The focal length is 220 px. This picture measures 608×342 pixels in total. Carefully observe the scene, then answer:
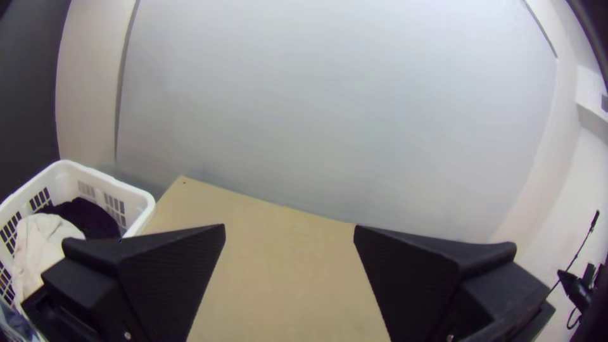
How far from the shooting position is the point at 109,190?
0.392 m

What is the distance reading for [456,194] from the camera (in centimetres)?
67.8

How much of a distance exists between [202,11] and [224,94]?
0.266m

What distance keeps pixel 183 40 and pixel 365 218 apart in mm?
816

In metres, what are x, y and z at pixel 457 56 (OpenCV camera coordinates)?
(0.535, -0.378, 0.457)

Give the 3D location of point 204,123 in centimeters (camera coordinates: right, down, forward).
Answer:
(-24.4, -15.0, 59.2)

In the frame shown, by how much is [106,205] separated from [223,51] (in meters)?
0.510

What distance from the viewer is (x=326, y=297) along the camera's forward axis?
0.345 metres

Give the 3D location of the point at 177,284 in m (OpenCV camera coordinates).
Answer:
(-0.038, 0.038, 0.061)

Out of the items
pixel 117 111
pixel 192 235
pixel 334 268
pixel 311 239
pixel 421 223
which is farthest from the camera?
pixel 421 223

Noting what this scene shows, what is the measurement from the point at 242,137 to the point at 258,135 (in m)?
0.046

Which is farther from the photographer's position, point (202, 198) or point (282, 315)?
point (202, 198)

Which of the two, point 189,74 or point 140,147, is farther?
point 140,147

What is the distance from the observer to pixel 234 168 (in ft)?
2.138

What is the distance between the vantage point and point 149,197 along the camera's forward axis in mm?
398

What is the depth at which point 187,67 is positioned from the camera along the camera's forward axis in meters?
0.520

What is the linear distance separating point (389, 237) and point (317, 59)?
1.783 ft

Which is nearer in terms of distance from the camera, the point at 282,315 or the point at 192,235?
the point at 192,235

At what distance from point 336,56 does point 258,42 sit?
0.684 ft

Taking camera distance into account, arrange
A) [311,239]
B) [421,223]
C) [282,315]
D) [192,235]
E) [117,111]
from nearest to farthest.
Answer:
1. [192,235]
2. [282,315]
3. [311,239]
4. [117,111]
5. [421,223]

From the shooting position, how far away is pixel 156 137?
612 millimetres

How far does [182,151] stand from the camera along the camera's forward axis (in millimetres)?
632

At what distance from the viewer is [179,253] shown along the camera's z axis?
65 millimetres
